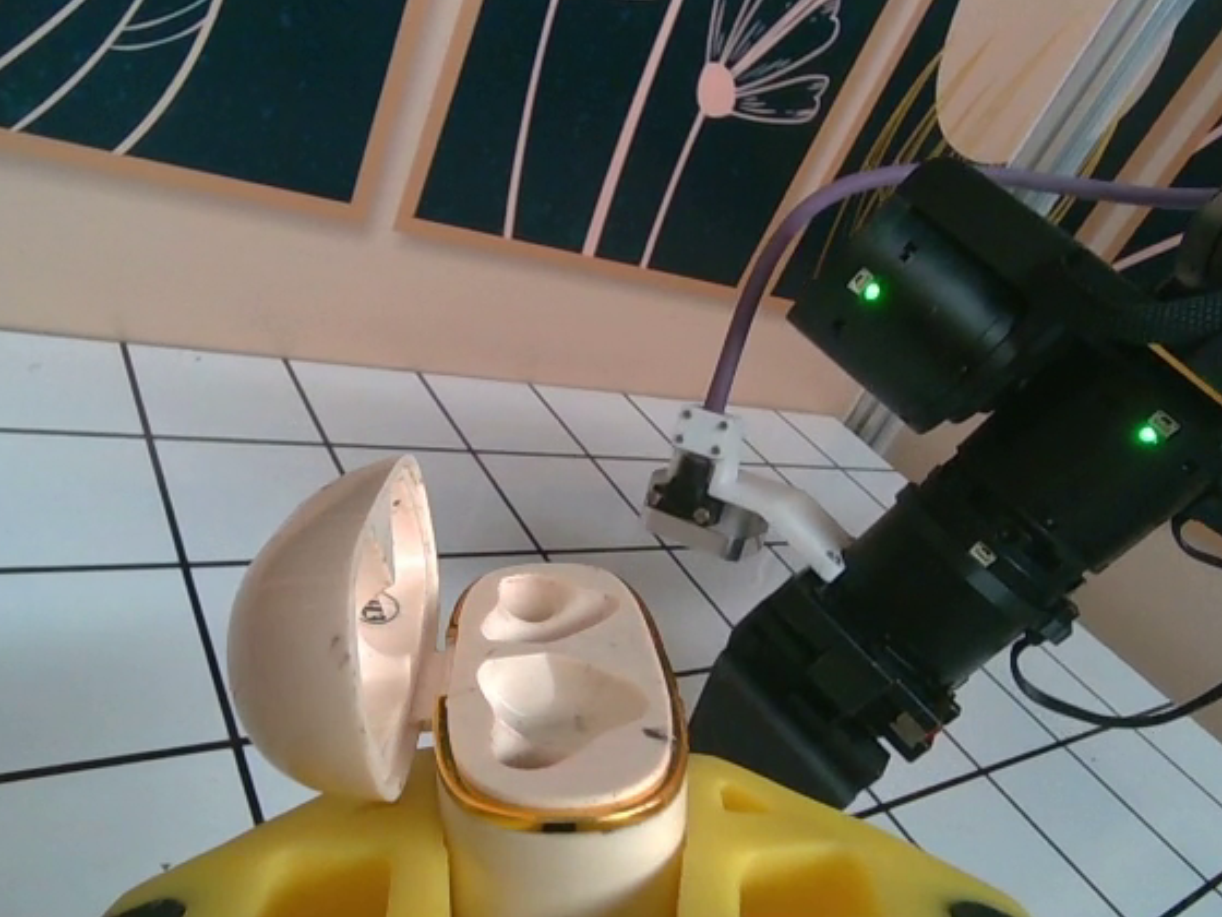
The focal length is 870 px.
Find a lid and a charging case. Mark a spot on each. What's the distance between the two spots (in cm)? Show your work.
Lid: pixel (334, 614), depth ~ 6.9 cm
Charging case: pixel (548, 701), depth ~ 8.5 cm
Offset across the image ~ 2.0 cm
Depth offset = 8.5 - 6.9 = 1.6 cm
Distance = sqrt(offset across the image**2 + depth offset**2) = sqrt(2.0**2 + 1.6**2) = 2.6 cm
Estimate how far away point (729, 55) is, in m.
0.59
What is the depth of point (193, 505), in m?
0.42
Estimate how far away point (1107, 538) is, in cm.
24.9
